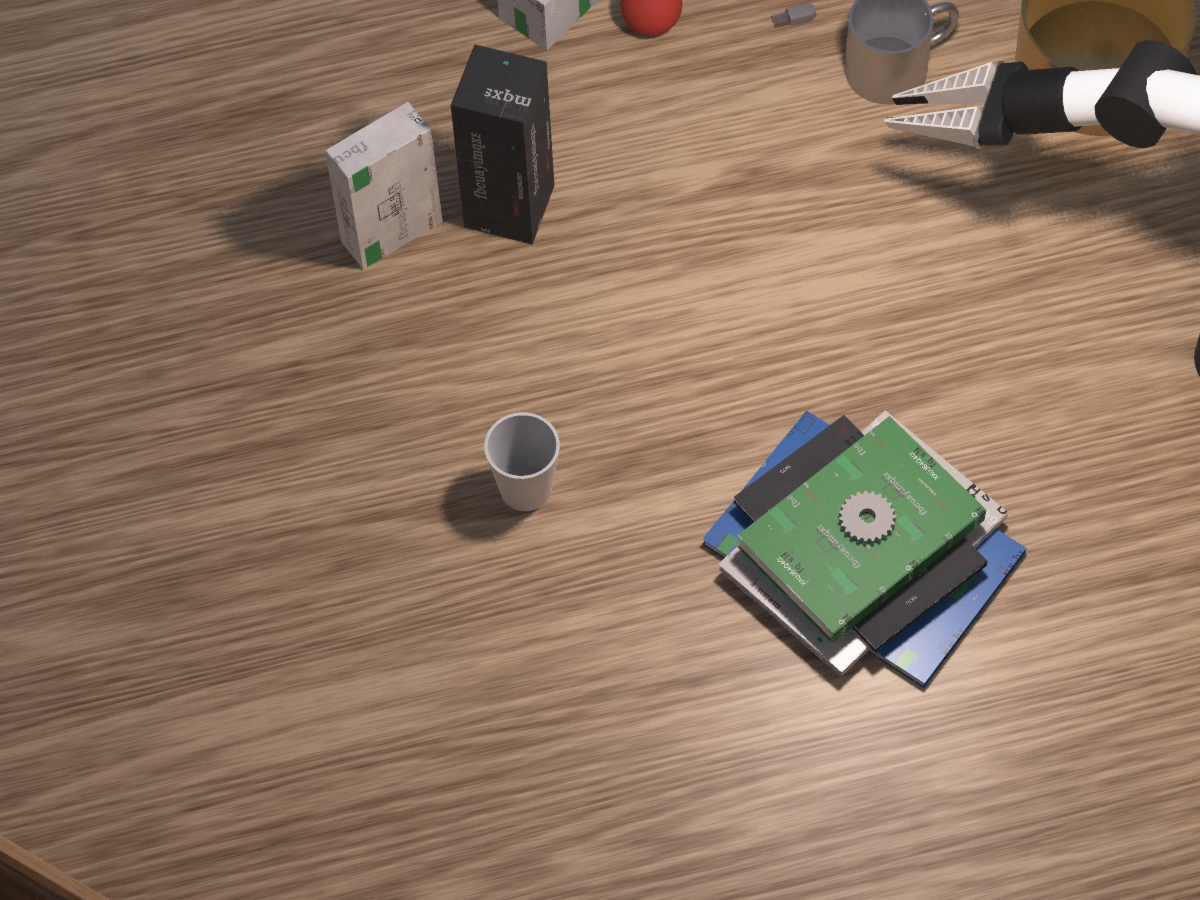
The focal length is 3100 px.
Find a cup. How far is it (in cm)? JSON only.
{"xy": [523, 459], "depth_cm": 289.8}
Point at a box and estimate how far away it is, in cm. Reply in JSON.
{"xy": [384, 185], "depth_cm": 292.4}
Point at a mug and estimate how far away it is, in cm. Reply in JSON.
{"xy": [892, 45], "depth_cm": 312.5}
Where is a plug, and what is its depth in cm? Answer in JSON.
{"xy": [795, 15], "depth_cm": 313.3}
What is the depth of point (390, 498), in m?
2.900
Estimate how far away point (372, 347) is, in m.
2.977
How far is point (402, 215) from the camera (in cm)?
298.6
